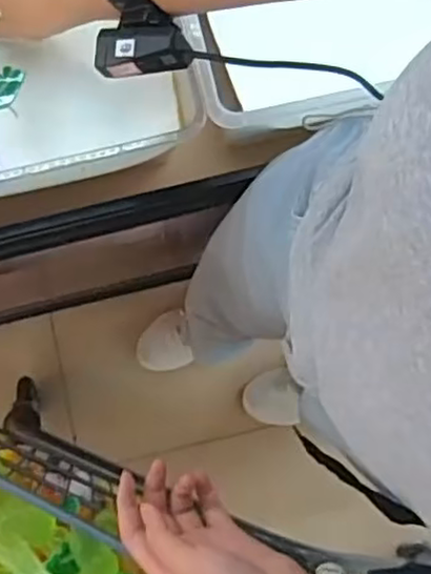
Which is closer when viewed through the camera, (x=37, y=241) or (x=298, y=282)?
(x=298, y=282)

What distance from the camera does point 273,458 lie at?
1.317 m

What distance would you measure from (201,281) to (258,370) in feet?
1.639

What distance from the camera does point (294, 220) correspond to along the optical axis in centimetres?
48.9

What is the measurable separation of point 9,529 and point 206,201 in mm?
344

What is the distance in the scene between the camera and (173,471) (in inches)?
50.70

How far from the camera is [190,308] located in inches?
36.40

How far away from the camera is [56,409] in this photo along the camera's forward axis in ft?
4.313

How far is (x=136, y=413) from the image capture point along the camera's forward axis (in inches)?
52.44

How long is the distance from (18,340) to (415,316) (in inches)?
44.58

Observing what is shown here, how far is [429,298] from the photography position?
0.263 meters

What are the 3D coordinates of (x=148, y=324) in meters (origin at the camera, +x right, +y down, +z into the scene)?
(-0.128, 0.069, 1.321)

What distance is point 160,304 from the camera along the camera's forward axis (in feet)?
4.344

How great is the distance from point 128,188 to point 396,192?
422 mm

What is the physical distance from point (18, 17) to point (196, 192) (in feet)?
0.757

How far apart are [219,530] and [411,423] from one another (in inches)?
8.98

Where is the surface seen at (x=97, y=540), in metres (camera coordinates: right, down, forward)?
(-0.101, 0.211, 0.605)

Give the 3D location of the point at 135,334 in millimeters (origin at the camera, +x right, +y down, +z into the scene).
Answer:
(-154, 89, 1324)

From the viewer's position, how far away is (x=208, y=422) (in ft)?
4.418
